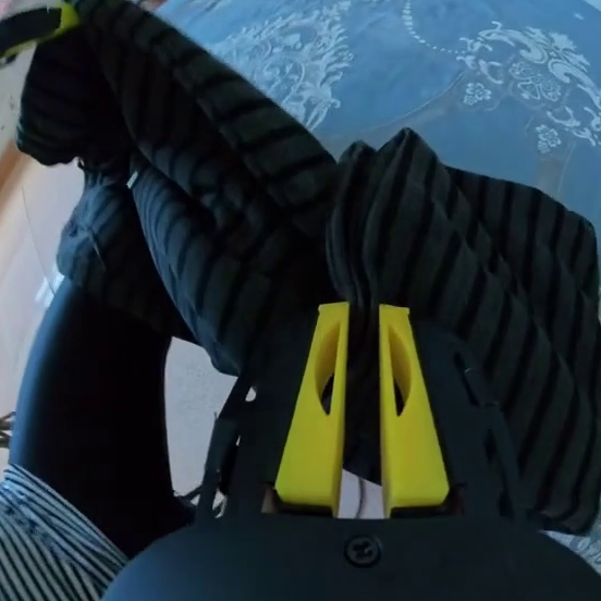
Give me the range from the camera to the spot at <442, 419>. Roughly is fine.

The depth is 3 inches.

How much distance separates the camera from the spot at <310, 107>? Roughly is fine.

Looks like 15 inches.

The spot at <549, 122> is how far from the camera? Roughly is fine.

11 inches.

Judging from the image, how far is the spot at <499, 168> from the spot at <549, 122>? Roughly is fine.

5 inches or so.

